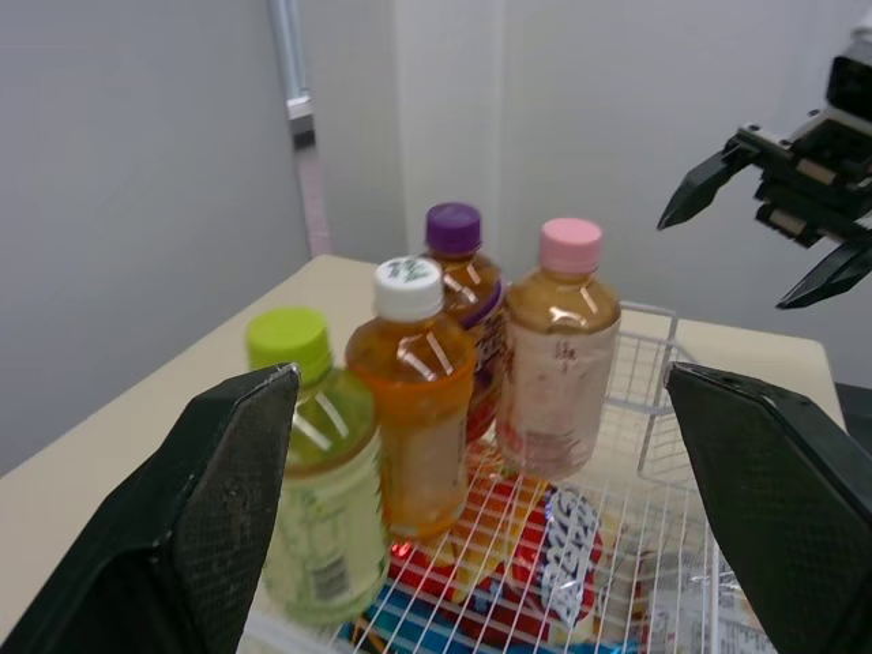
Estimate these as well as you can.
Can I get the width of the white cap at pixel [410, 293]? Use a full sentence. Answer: The white cap at pixel [410, 293] is approximately 2.7 cm in width.
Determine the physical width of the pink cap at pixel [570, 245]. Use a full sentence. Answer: A gripper closing on the pink cap at pixel [570, 245] needs an opening of about 2.7 cm.
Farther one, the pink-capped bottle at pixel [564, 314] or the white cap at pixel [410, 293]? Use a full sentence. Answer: Between the pink-capped bottle at pixel [564, 314] and the white cap at pixel [410, 293], the one lying at greater depth is the pink-capped bottle.
